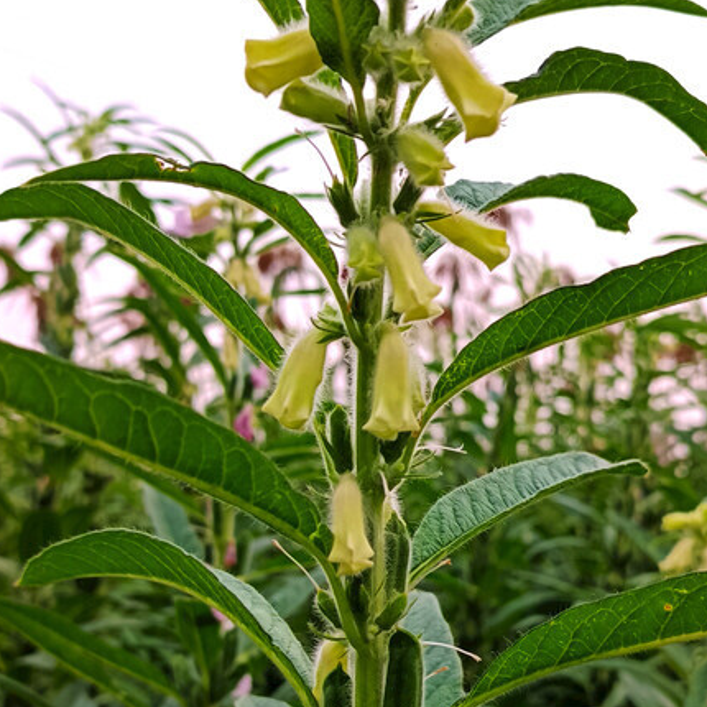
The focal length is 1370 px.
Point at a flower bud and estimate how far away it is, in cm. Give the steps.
Position in the image: (393, 388)
Endpoints: (392, 438), (393, 326)
Span in the image = sqrt((393 - 392)^2 + (438 - 326)^2) = 112 px
Real span: about 1.9 cm
Distance from the camera = focal length * real span / span in the image = 1370 * 1.9 / 112 = 23.2 cm
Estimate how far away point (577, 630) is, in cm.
23.6
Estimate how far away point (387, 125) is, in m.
0.234
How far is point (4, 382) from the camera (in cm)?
20.1
